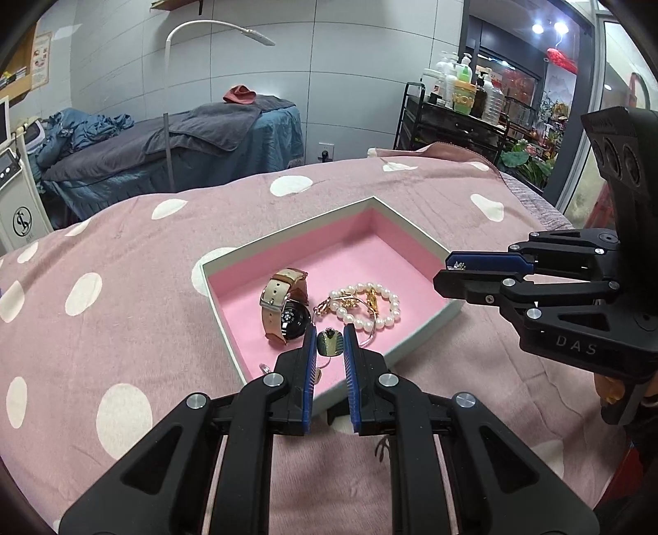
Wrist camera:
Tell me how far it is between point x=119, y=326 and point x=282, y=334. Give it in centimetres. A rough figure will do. 18
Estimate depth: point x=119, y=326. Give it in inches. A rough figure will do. 7
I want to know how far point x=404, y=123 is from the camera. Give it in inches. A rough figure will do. 38
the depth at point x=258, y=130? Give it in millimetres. 709
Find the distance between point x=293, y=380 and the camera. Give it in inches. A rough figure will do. 3
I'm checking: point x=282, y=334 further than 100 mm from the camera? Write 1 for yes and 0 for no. 1
